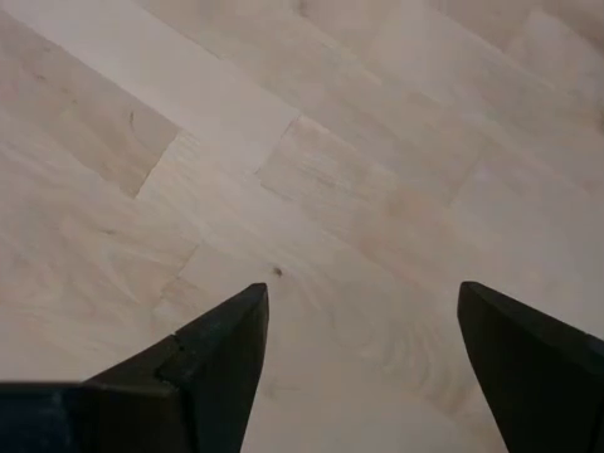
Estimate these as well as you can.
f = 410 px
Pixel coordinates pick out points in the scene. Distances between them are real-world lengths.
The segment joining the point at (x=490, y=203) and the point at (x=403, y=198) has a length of 4.9 cm.
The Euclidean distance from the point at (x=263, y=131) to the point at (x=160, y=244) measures 8.6 cm.
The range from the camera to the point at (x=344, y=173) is 23.1 cm.
